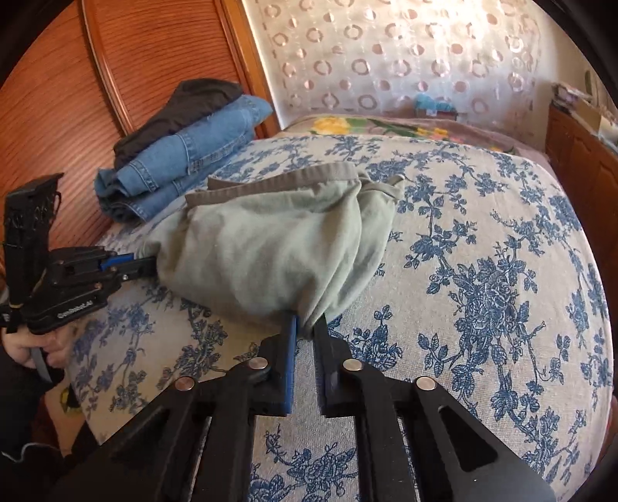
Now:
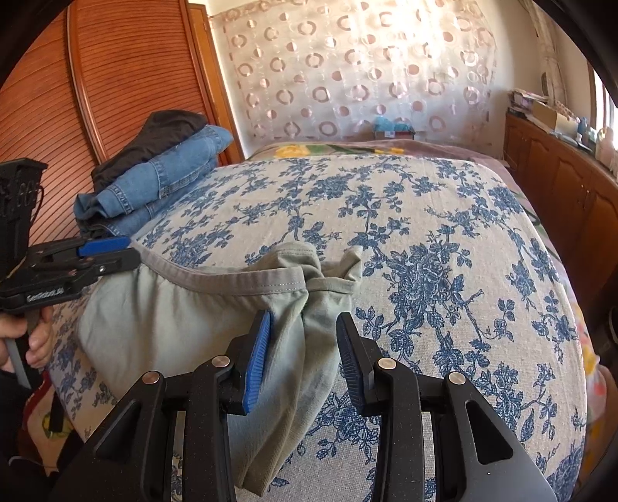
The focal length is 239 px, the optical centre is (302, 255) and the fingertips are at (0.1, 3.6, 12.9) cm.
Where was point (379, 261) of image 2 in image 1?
[445, 275]
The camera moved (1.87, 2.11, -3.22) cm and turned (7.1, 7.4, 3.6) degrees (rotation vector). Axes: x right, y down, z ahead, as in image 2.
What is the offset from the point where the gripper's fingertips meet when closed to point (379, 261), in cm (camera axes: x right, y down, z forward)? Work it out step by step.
Same point in image 1: (445, 275)
Lens distortion: large, but it mostly cancels out here
Without the rotation = (445, 275) rotated by (-7.1, -7.4, -3.6) degrees = (409, 295)
Shift in y = 295 - 261 = 34 px
Pixels from centre = 295 - 255 = 40 px
Depth = (focal length * move down - pixels from centre * move ahead) / shift = (239 * 2.11 - 40 * (-3.22)) / 34 = (504.29 - (-128.8)) / 34 = 633.09 / 34 = 18.6 cm
Right of the camera: about 6.2 cm
Down from the camera: about 0.4 cm
From the fingertips = (right, down, depth) - fingertips = (6.2, 0.4, 18.6) - (0.1, 3.6, 12.9) = (6.1, -3.2, 5.7) cm
If I closed now, would that point be between the fingertips? no
